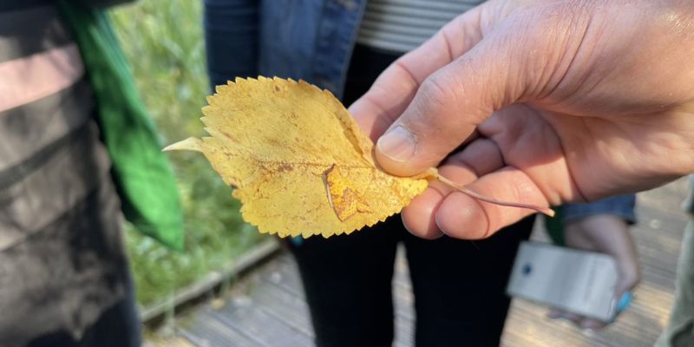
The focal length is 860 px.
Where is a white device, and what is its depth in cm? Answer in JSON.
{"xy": [566, 279], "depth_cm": 103.4}
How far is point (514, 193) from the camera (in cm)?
91.8
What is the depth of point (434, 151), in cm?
82.1
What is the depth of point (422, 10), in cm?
100.3
